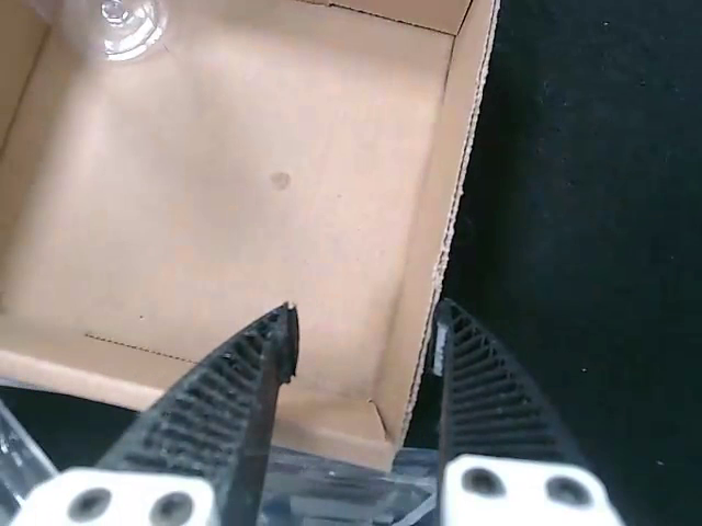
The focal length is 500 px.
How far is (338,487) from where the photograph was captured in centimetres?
16.4

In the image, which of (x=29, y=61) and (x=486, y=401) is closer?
(x=486, y=401)

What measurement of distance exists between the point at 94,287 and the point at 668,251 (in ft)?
0.683

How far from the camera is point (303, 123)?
0.191m

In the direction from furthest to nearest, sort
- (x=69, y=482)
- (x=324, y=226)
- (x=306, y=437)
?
(x=324, y=226)
(x=306, y=437)
(x=69, y=482)

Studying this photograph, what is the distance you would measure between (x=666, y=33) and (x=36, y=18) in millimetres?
244

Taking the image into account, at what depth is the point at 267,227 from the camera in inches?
7.30

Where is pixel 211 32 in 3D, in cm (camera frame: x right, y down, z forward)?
(-5.2, -8.9, 19.7)

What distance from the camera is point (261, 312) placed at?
7.11 inches

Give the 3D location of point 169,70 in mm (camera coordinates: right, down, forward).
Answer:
(-68, -73, 194)

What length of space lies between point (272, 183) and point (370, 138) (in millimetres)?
41

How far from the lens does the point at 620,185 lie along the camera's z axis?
0.183 m

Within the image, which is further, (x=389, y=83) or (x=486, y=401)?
(x=389, y=83)

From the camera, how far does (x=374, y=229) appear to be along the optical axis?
0.185 metres

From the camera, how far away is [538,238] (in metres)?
0.181

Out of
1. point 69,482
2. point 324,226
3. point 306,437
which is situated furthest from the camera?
point 324,226

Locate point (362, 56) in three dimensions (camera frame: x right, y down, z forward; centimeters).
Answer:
(0.7, -7.8, 19.5)

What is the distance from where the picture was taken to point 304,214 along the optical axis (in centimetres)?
18.6

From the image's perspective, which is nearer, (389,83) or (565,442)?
(565,442)

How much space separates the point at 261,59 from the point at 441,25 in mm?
70

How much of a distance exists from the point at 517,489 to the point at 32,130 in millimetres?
203

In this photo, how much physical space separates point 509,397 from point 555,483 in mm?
21

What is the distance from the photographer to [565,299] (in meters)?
0.179
